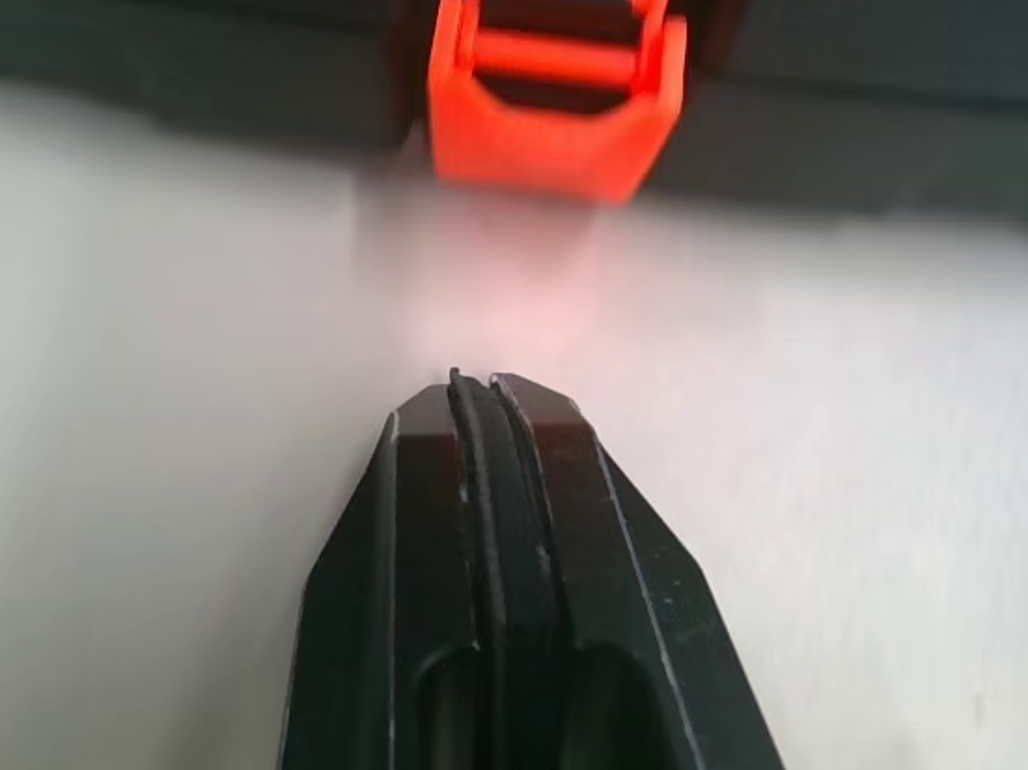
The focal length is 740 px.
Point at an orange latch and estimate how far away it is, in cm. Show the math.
Location: (491, 140)
Endpoints: (432, 56), (682, 88)
Size in pixels = sqrt((682 - 432)**2 + (88 - 56)**2) = 252 px
Actual size ~ 2.7 cm
Depth = focal length * actual size / size in pixels = 740 * 2.7 / 252 = 7.9 cm
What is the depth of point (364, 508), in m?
0.068
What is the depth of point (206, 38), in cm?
9.1
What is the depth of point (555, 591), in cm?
5.9
